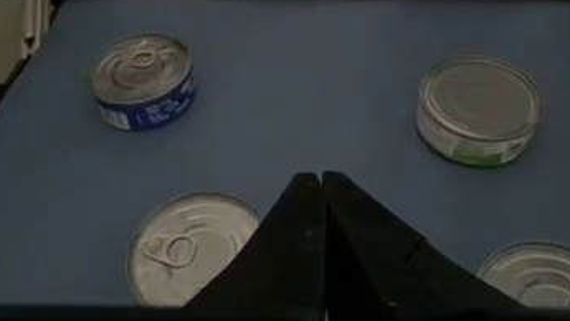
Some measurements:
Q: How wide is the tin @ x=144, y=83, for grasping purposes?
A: Something like 0.08 metres.
